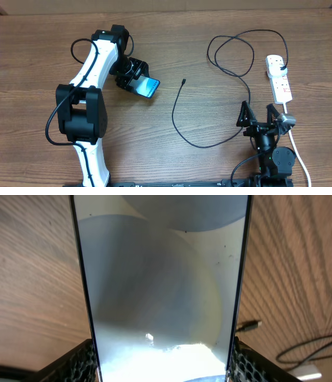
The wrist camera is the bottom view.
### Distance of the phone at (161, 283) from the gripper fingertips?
roughly 1.6 inches

